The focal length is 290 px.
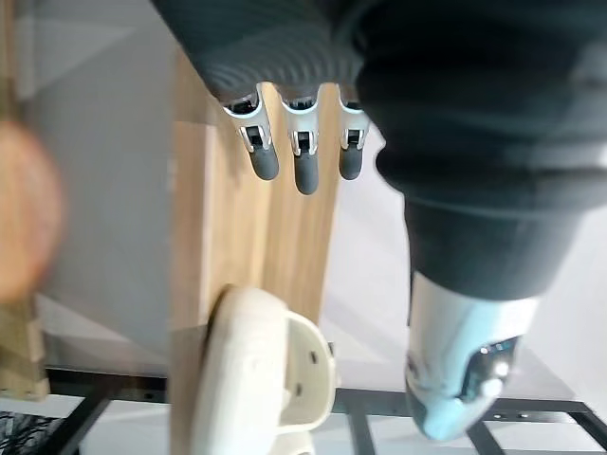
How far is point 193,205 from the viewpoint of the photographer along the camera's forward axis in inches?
4.58

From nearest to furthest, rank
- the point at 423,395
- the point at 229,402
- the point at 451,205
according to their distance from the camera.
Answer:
1. the point at 451,205
2. the point at 423,395
3. the point at 229,402

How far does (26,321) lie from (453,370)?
490 millimetres

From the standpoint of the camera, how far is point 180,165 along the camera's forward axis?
0.112 m

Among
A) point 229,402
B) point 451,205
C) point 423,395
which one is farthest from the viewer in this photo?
point 229,402

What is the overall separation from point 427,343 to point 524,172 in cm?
5.1

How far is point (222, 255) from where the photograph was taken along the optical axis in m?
0.142

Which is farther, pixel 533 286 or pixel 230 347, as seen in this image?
pixel 230 347

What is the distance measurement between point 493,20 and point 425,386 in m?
0.094

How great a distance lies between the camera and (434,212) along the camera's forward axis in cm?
6.4

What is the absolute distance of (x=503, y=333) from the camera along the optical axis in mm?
72

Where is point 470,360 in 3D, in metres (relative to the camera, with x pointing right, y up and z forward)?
(0.043, -0.034, 0.077)

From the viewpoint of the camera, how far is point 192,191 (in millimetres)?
115

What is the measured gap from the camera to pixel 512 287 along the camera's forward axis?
6.4 centimetres

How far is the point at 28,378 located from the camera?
1.231 feet

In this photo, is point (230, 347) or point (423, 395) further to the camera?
point (230, 347)

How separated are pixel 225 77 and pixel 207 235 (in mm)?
67

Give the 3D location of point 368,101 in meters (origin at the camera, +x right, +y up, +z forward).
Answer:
(0.012, 0.029, 0.063)

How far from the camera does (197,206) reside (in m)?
0.117

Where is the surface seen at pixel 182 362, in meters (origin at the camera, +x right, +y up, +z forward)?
(-0.061, -0.060, 0.135)

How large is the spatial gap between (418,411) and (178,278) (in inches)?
4.24

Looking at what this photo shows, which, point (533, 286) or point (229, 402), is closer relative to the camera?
point (533, 286)
